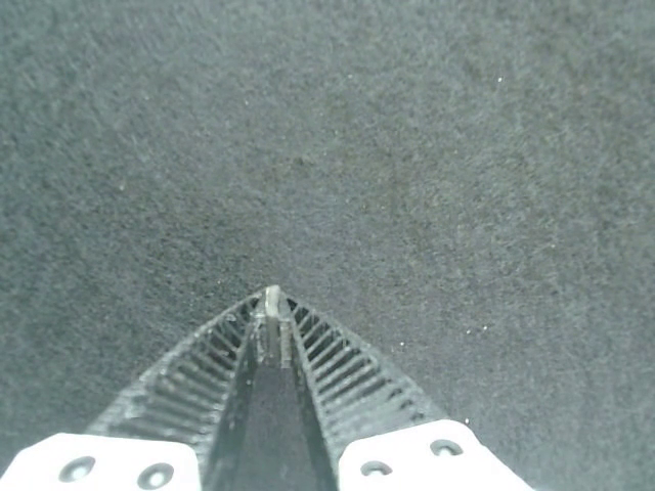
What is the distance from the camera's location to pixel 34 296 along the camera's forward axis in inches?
6.13

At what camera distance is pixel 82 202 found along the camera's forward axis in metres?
0.156

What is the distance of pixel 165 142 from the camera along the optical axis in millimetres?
157

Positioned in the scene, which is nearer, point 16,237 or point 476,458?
point 476,458

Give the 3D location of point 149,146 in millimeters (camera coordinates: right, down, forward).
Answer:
(-60, -34, 156)

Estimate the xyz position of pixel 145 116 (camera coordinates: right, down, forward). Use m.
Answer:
(-0.062, -0.045, 0.156)

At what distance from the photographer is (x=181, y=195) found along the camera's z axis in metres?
0.157

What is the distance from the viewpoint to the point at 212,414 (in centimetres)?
8.9

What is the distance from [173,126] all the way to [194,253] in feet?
0.143

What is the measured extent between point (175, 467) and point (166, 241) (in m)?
0.097

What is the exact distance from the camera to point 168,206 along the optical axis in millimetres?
157

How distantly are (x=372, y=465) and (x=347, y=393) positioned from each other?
19 mm

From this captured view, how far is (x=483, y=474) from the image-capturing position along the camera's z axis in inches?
2.87

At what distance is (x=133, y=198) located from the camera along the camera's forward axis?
15.6 centimetres

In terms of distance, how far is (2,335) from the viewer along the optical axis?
0.155 m

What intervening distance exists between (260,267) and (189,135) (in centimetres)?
5.1

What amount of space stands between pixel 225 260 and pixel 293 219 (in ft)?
0.089

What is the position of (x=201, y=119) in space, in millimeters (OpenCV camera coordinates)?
(-43, -44, 157)

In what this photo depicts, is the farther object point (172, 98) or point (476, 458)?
point (172, 98)

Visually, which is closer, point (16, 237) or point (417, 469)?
point (417, 469)
